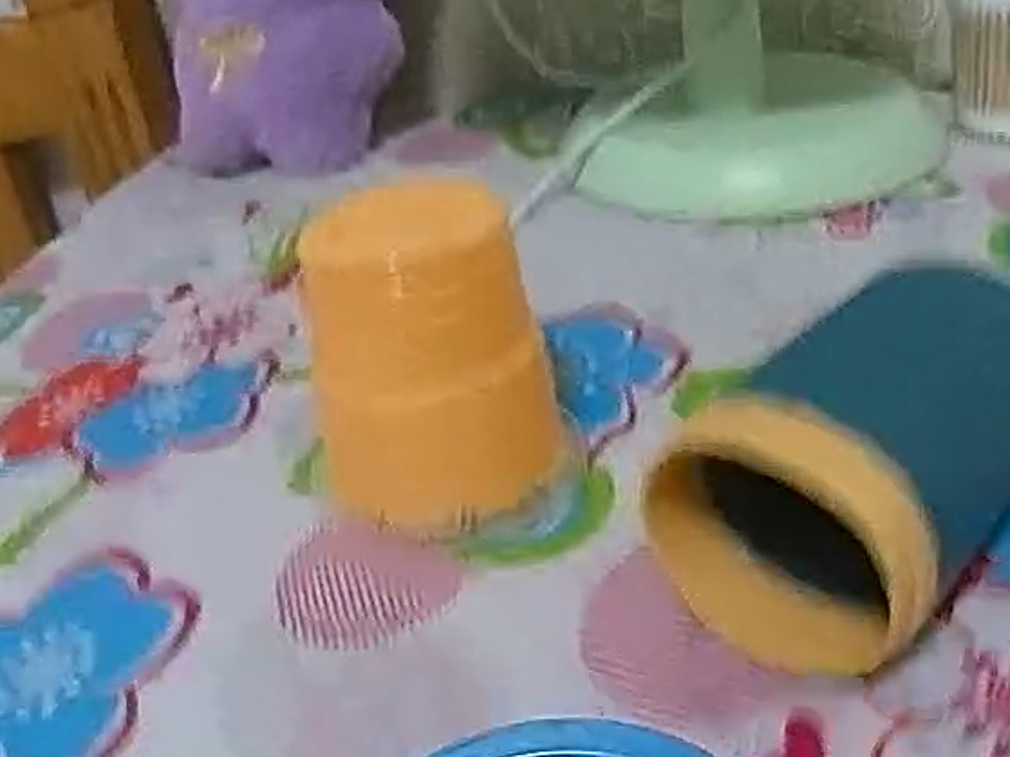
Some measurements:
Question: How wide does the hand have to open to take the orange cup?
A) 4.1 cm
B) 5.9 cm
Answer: B) 5.9 cm

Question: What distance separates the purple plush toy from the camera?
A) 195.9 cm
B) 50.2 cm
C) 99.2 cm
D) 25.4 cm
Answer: B) 50.2 cm

